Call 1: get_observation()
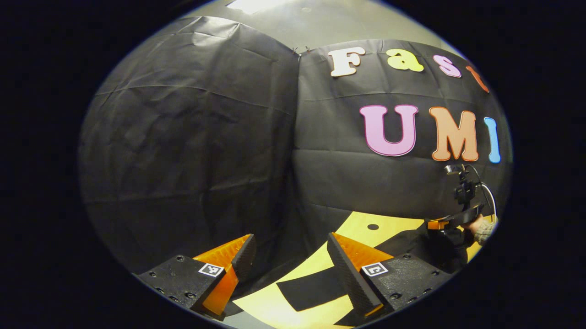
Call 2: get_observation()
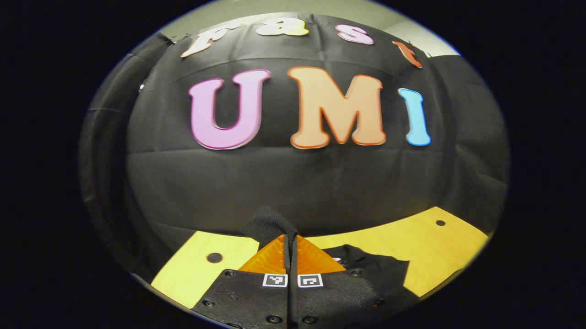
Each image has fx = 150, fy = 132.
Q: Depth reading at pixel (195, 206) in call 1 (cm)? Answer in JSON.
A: {"answer_cm": 36.6}
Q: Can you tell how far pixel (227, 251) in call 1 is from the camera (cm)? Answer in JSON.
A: {"answer_cm": 9.3}
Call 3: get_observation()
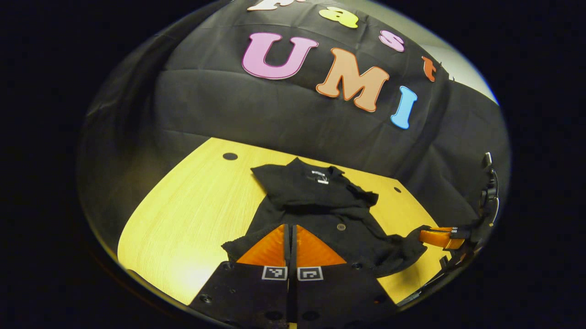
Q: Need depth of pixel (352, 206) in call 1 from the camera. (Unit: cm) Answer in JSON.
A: {"answer_cm": 71.0}
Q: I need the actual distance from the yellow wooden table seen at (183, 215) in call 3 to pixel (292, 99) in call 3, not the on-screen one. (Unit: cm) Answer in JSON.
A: {"answer_cm": 57.3}
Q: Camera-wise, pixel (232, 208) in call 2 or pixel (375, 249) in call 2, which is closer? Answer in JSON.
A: {"answer": "pixel (375, 249) in call 2"}
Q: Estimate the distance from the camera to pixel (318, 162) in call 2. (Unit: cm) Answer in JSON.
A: {"answer_cm": 41.1}
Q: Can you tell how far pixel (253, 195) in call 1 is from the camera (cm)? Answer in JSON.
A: {"answer_cm": 58.5}
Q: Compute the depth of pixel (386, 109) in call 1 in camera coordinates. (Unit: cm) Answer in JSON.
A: {"answer_cm": 56.6}
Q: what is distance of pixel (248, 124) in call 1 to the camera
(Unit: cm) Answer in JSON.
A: {"answer_cm": 56.5}
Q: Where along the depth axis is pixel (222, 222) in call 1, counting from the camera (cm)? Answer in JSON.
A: {"answer_cm": 44.6}
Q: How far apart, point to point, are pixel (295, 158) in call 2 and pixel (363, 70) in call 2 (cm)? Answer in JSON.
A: {"answer_cm": 41.4}
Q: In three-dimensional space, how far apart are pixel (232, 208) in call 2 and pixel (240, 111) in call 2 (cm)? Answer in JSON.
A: {"answer_cm": 33.3}
